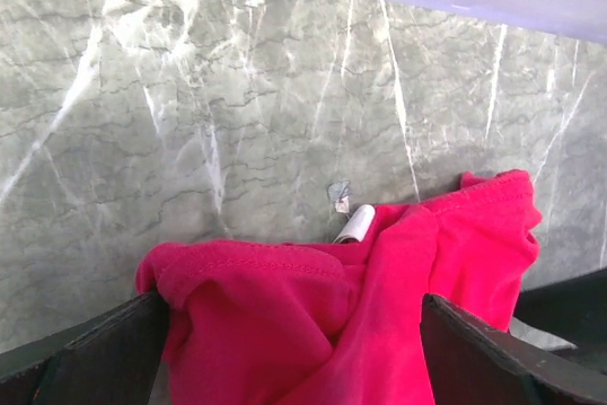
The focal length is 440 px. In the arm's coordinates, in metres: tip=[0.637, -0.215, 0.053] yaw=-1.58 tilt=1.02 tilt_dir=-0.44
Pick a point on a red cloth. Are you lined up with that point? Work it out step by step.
Red cloth: pixel (302, 398)
Spot straight below the gripper: (288, 300)
Offset right in the picture ≈ 0.008 m
Offset up in the picture ≈ -0.035 m
Picture right, in the arm's axes = (cos(yaw), sin(yaw)) = (cos(-1.58), sin(-1.58)) = (-0.009, -1.000)
Picture up, in the arm's axes = (-sin(yaw), cos(yaw)) = (1.000, -0.009)
Move = offset right · picture right + offset up · picture up = 0.008 · (-0.009, -1.000) + (-0.035) · (1.000, -0.009) = (-0.035, -0.008) m
New position = tip + move = (0.637, -0.215) + (-0.035, -0.008) = (0.602, -0.223) m
Distance to move = √((-0.035)² + (-0.008)²) = 0.036 m
Lined up (within 0.02 m)? 0.036 ≥ 0.02, so no
